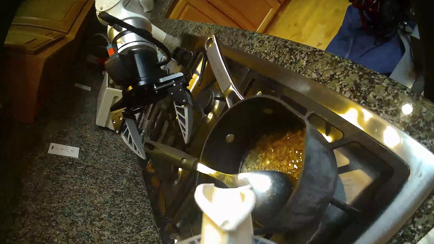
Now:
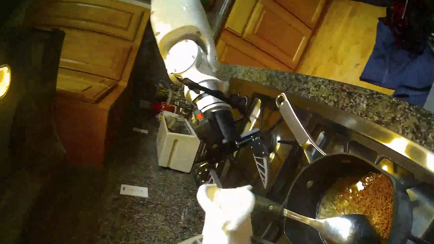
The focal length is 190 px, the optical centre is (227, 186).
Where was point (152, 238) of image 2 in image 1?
[78, 202]
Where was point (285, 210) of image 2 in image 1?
[199, 164]
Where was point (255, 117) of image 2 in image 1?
[198, 74]
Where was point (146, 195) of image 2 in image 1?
[76, 156]
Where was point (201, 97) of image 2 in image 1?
[122, 34]
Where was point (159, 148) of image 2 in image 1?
[98, 106]
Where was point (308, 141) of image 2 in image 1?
[230, 87]
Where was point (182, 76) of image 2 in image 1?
[108, 13]
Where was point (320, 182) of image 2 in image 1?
[242, 137]
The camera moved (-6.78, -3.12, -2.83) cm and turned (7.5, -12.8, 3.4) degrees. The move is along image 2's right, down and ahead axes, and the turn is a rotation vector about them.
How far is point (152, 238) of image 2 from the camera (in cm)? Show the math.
In image 1: (78, 202)
Lens distortion: too large to triangulate
Depth ≈ 62.2 cm
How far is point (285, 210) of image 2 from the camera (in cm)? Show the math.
In image 1: (199, 164)
Lens distortion: small
Corrected for the turn = (199, 164) rotated by (-7.5, 12.8, -3.4) degrees = (241, 190)
Disparity in x = 241 - 285 = -44 px
Pixels from centre = 241 - 227 = 14 px
Depth = (focal length × move right - pixels from centre × move ahead) / disparity = (190 × (-6.78) - 14 × (-2.83)) / (-44) = (-1288.2 - (-39.62)) / (-44) = -1248.58 / (-44) = 28.4 cm
